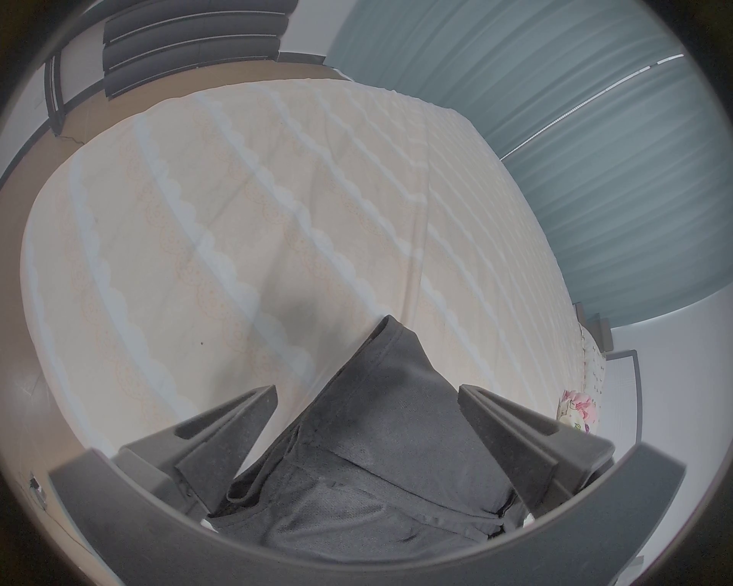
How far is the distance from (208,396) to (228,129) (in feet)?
0.773

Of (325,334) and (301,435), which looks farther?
(325,334)

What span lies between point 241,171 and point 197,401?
0.181 meters

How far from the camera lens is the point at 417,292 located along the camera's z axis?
0.652 ft

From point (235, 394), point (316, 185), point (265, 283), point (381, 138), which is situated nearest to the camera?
point (235, 394)

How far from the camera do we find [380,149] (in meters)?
0.249

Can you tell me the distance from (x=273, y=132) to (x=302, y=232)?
0.431 ft

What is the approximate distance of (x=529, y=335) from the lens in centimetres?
34.1

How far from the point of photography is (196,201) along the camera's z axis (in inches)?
4.57

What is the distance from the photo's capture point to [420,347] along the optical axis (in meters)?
0.168

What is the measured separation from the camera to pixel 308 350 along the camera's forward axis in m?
0.134

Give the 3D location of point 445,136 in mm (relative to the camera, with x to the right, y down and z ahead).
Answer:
(216, -424, 428)

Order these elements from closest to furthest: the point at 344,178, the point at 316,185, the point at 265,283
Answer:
1. the point at 265,283
2. the point at 316,185
3. the point at 344,178

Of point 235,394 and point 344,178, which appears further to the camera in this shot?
point 344,178

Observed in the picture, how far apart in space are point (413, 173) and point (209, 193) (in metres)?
0.266

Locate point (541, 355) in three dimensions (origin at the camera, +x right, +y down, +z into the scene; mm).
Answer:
(420, 150, 366)

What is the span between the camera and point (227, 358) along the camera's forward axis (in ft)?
0.348

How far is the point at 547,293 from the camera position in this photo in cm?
52.5

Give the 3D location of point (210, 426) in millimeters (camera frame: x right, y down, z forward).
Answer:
(-53, 45, 48)

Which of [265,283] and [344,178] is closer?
[265,283]

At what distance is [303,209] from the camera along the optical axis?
0.530 feet

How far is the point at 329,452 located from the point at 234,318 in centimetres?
10.8

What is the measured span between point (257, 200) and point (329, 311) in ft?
0.359
